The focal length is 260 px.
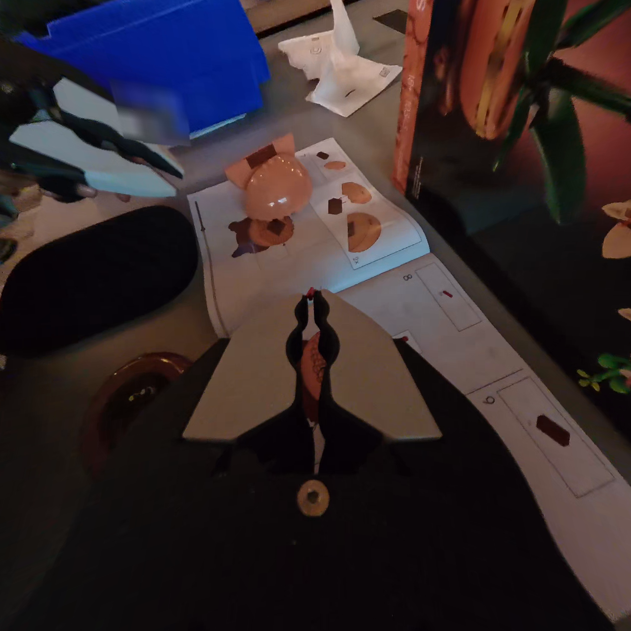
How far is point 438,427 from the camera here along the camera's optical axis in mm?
66

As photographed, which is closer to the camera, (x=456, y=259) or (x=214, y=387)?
(x=214, y=387)

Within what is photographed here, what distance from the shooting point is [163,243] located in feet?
0.811

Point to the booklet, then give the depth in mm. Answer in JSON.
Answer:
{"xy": [307, 256], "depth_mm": 215}

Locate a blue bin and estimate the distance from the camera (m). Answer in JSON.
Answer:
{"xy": [153, 61], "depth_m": 0.280}

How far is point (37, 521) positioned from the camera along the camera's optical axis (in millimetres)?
163

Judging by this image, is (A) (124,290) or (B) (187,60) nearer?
(A) (124,290)

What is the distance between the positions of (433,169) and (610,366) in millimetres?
154

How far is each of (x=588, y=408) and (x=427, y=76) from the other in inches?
8.33

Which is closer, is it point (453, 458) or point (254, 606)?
point (254, 606)

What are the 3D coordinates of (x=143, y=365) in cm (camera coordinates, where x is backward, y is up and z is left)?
(-17.2, -3.2, 11.2)

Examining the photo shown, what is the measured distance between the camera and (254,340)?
0.093 m

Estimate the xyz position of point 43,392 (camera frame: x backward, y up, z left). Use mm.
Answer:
(-207, -60, 212)

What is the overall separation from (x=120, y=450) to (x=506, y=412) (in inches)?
7.00

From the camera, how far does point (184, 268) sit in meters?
0.232

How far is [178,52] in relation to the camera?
0.919 ft

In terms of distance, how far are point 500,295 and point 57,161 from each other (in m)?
0.307

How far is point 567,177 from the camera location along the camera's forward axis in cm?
11.1

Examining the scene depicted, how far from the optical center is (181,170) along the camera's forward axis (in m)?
0.219
